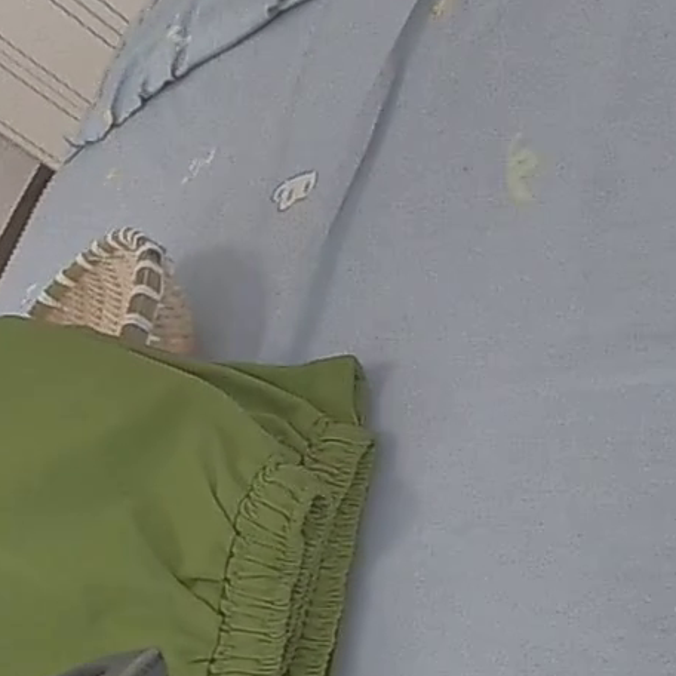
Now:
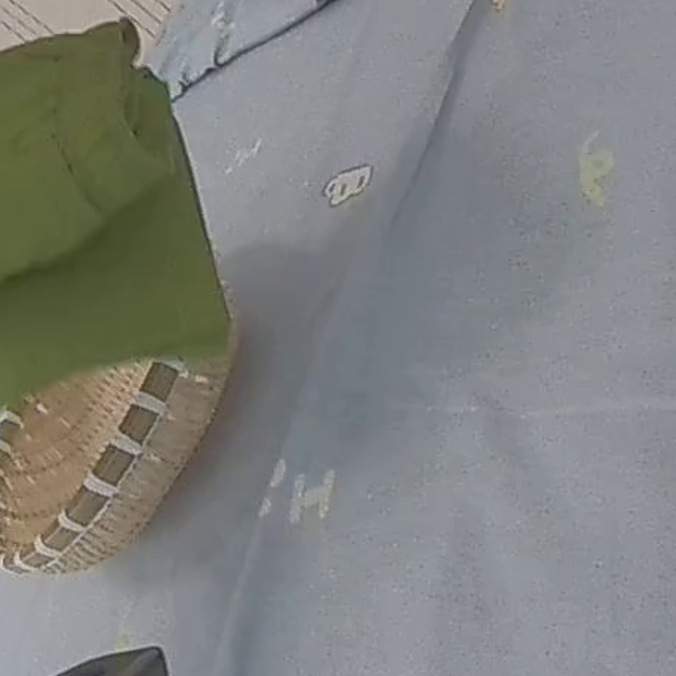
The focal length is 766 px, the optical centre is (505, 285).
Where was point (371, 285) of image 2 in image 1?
[314, 285]
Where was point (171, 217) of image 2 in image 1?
moved
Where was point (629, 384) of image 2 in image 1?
[547, 369]
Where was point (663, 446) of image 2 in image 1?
[577, 426]
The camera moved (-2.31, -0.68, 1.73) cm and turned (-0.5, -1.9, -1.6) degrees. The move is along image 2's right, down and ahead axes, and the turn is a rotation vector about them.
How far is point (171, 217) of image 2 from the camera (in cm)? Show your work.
Match in image 1: it moved, so can't triangulate
Depth ≈ 33.9 cm
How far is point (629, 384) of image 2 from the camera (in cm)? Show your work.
Match in image 1: (547, 369)
Lens distortion: small
With the camera's turn undone = (547, 369) rotated by (0.5, 1.9, 1.6) degrees = (570, 364)
Disparity in x = 570 - 629 = -59 px
Pixels from centre = 570 - 505 = 65 px
Depth = (focal length * move right - pixels from centre * move ahead) / disparity = (766 * (-2.31) - 65 * 1.73) / (-59) = (-1769.46 - 112.45) / (-59) = -1881.91 / (-59) = 31.9 cm
